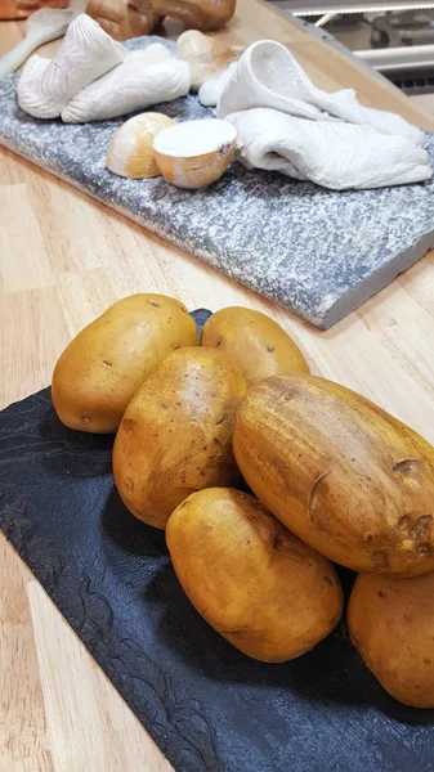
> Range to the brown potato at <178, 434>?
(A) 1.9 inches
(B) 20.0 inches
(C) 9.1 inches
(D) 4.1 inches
(B)
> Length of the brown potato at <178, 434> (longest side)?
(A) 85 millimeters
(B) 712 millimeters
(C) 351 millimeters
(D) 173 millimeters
(A)
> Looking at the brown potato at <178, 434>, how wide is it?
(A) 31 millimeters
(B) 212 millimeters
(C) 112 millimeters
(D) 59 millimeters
(D)
